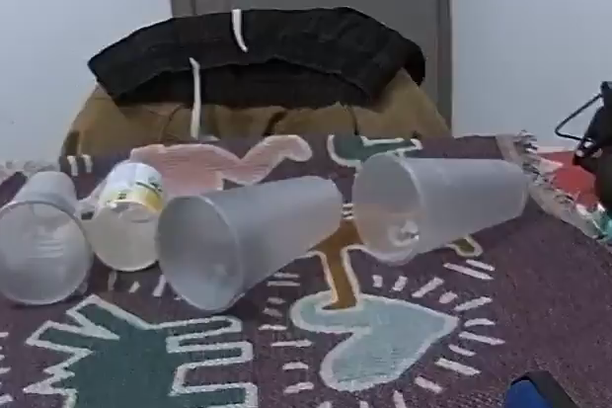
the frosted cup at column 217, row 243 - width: 6.7 cm
